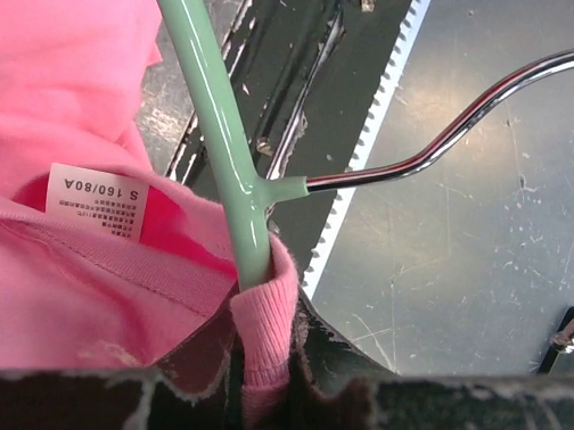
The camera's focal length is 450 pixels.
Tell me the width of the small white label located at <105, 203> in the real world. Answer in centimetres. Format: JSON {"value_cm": 2.3}
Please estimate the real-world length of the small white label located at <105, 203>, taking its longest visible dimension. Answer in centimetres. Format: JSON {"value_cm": 4.0}
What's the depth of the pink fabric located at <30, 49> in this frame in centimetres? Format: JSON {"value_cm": 17.9}
